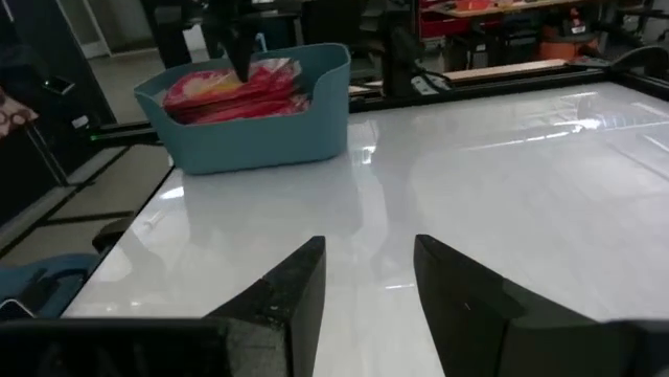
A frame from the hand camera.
Forward distance along the approach axis, fingertips to the basket at pixel (261, 132)?
=> 0.305 metres along the approach axis.
Could you work out how far sideways the hand needs to shift to line up with the basket at pixel (261, 132)?
=> Estimate: 0.100 metres to the left.
